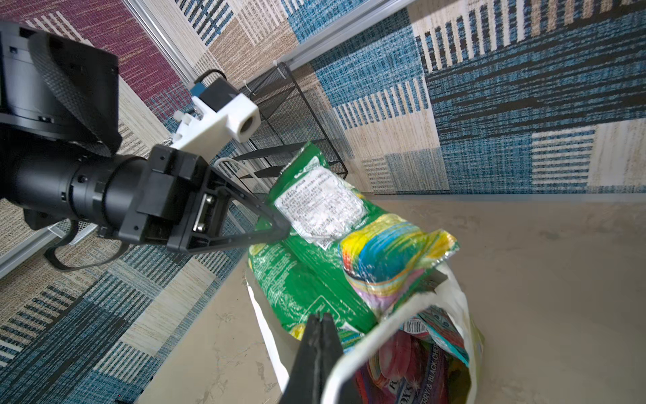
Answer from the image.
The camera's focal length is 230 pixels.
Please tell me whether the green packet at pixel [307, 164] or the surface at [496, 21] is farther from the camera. surface at [496, 21]
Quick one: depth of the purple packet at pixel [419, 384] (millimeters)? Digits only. 224
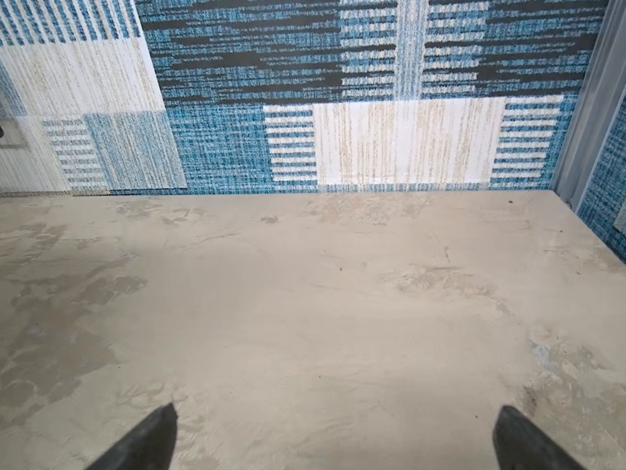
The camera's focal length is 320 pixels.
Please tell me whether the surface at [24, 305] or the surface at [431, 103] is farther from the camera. surface at [431, 103]
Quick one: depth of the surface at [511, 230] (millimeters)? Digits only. 353
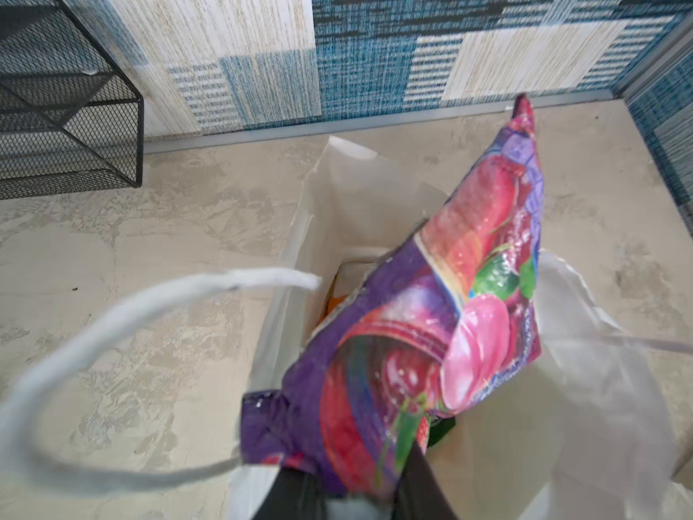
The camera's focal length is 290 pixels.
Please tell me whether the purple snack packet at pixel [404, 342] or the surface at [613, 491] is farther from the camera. surface at [613, 491]
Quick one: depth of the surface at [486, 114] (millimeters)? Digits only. 486
